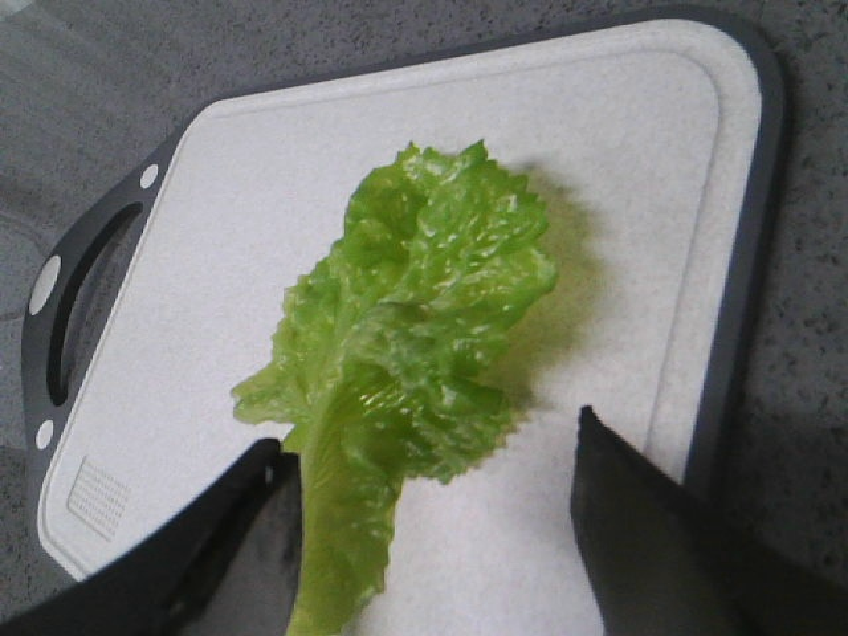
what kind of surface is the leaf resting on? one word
Board
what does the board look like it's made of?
It looks like plastic.
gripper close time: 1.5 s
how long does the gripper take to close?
The gripper close time is 1.5 s.
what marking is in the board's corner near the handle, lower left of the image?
There's a small patch of fine grid-like lines there.
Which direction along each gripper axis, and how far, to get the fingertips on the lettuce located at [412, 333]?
In the tool frame, the lettuce located at [412, 333] is offset from the fingertips by 0.5 centimetres to the left, 0.0 centimetres up and 6.6 centimetres forward.
